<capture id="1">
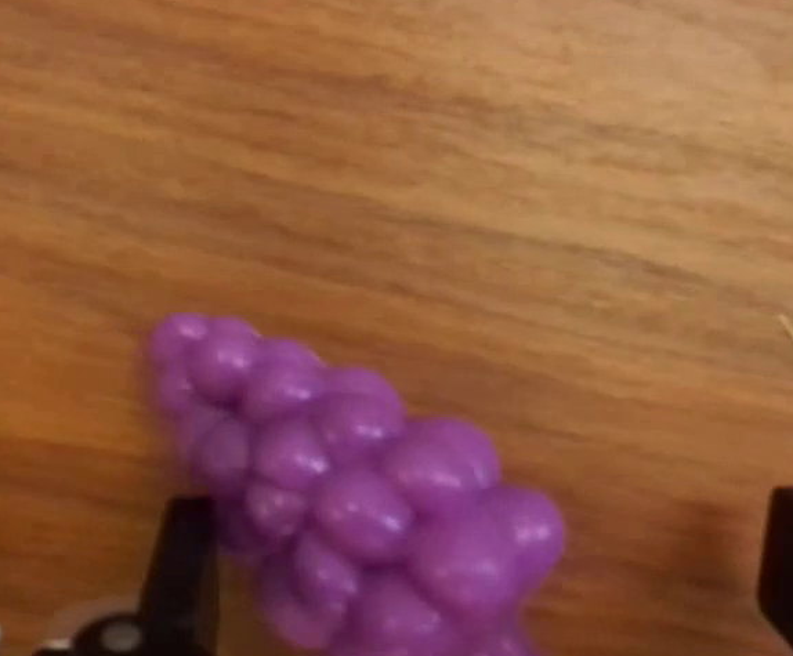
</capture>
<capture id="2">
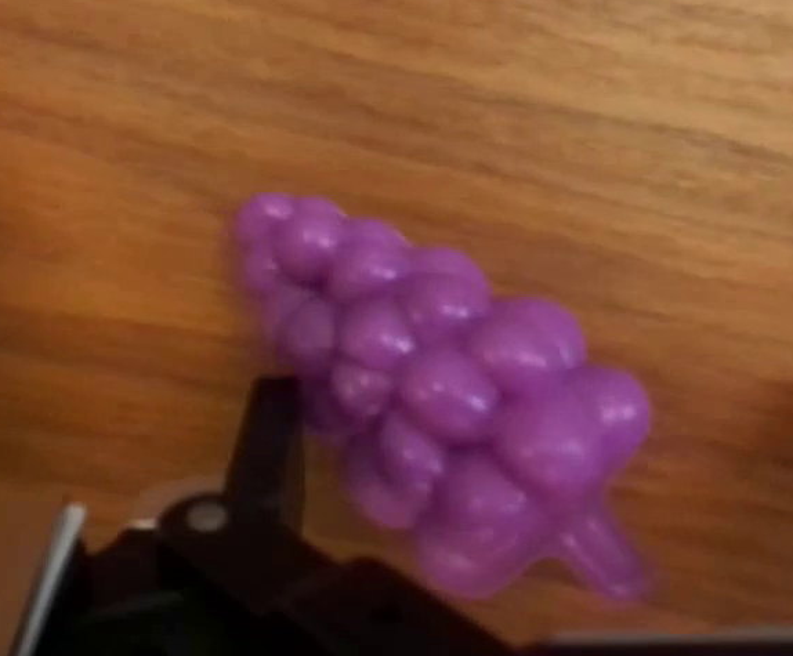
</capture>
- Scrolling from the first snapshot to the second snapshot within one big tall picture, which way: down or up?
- Down.
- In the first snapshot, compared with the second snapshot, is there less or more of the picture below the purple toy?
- Less.
